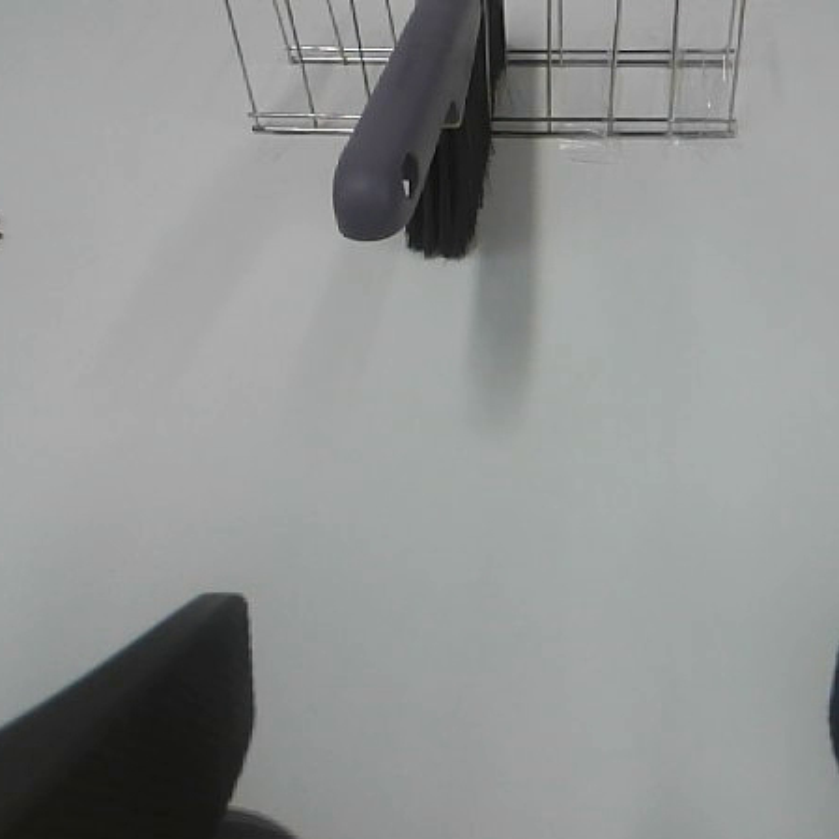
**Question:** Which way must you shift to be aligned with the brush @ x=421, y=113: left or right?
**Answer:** left

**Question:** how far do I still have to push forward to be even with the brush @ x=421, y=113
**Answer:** about 292 mm

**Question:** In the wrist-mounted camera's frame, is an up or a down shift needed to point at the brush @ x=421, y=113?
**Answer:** up

